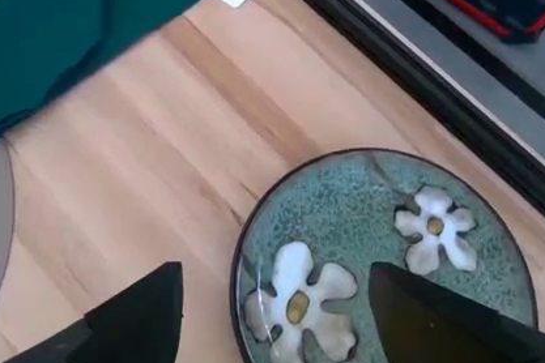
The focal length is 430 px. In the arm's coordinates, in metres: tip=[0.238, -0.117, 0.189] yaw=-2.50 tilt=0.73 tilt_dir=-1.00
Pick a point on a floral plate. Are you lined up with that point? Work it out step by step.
Floral plate: pixel (349, 220)
Going straight down, the gripper lands at: (240, 333)
Gap right in the image ≈ 0.082 m
Gap up in the image ≈ 0.083 m
Image right, in the arm's axes = (cos(yaw), sin(yaw)) = (cos(-2.50), sin(-2.50)) = (-0.801, -0.598)
Image up, in the arm's axes = (-sin(yaw), cos(yaw)) = (0.598, -0.801)
Move = gap right × image right + gap up × image up = 0.082 × (-0.801, -0.598) + 0.083 × (0.598, -0.801) = (-0.016, -0.116) m
Target = tip + move = (0.238, -0.117) + (-0.016, -0.116) = (0.222, -0.233) m
Length of the move = √((-0.016)² + (-0.116)²) = 0.117 m
Lined up (within 0.02 m)? 0.117 ≥ 0.02, so no
